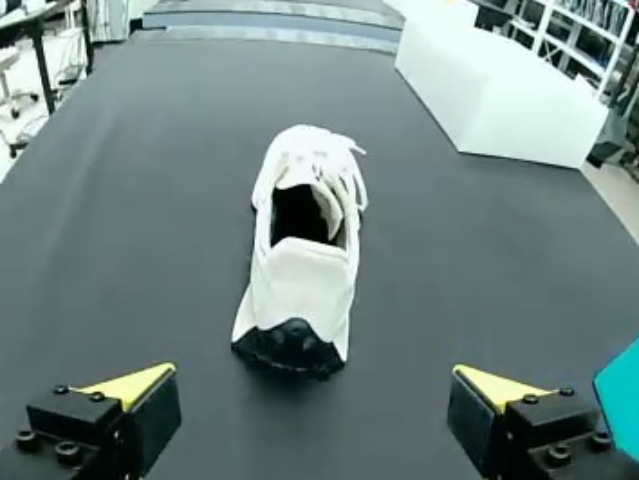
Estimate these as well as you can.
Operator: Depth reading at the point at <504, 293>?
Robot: 37.0 centimeters.
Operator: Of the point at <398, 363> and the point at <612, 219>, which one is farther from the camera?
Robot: The point at <612, 219>.
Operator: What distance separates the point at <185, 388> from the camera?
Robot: 25.6 centimeters.
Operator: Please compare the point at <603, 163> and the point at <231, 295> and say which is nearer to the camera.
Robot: The point at <231, 295>.
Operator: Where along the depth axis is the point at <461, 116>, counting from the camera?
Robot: 55.1 centimeters.
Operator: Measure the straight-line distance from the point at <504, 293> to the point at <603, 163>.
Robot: 332.3 centimeters.
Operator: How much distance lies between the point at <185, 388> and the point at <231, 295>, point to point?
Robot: 9.6 centimeters.
